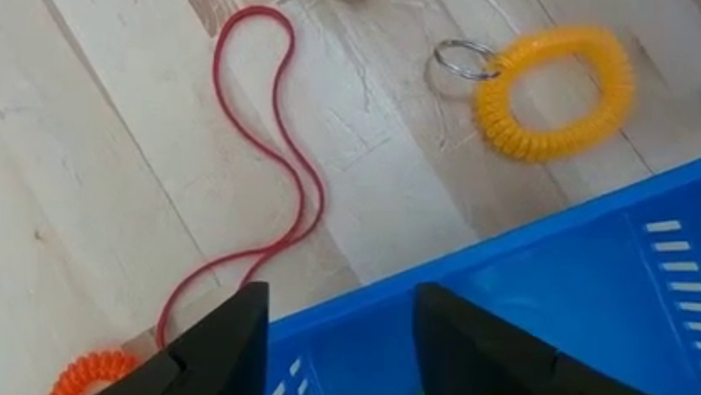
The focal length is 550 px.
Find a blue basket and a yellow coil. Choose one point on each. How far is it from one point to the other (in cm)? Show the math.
Blue basket: pixel (666, 281), depth: about 18.9 cm
Yellow coil: pixel (528, 146), depth: about 19.2 cm
Offset across the image: about 6.6 cm
Depth offset = 19.2 - 18.9 = 0.3 cm
Straight-line distance = sqrt(offset across the image^2 + depth offset^2) = sqrt(6.6^2 + 0.3^2) = 6.6 cm
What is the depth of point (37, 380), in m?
0.201
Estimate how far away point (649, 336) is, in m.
0.191
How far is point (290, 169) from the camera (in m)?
0.200
